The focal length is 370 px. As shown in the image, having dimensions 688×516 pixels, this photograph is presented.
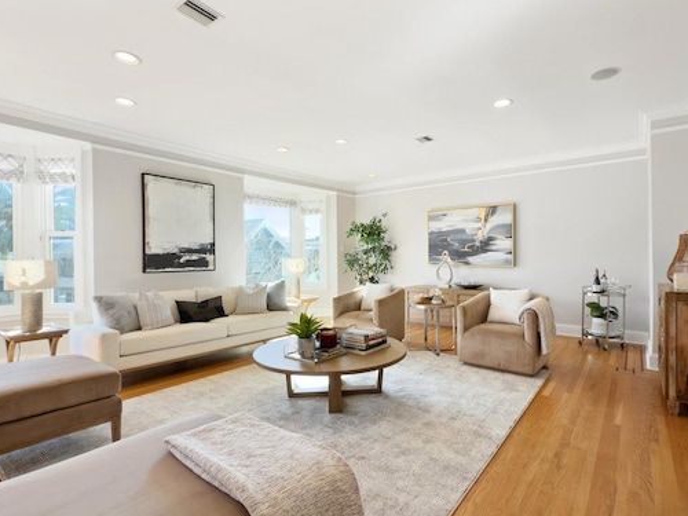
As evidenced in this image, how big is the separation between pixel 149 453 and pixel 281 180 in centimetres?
513

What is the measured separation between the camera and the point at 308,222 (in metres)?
7.72

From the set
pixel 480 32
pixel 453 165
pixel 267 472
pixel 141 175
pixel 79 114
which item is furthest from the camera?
pixel 453 165

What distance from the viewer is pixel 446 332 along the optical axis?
569 cm

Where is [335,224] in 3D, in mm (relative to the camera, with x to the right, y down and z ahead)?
(-146, -652, 7197)

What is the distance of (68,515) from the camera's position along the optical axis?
1.14 meters

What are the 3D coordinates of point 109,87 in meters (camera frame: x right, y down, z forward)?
(-1.96, -1.44, 3.23)

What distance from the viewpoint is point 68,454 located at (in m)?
2.48

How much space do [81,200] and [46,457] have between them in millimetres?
2971

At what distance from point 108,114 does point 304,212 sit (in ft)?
13.7

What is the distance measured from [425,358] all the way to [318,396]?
154 centimetres

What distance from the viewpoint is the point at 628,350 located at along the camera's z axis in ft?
13.9

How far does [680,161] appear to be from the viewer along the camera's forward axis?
132 inches

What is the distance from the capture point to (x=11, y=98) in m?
3.48

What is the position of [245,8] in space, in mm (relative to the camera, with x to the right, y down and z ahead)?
(-555, -1430, 2136)

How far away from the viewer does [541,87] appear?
2986 mm

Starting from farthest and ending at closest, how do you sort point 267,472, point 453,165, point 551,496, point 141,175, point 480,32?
point 453,165, point 141,175, point 480,32, point 551,496, point 267,472

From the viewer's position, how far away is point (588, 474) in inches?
77.6

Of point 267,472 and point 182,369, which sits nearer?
point 267,472

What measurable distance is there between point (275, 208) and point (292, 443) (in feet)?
20.7

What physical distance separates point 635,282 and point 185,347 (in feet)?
18.1

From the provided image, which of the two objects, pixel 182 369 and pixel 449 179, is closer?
pixel 182 369

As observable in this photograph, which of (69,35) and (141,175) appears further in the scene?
(141,175)
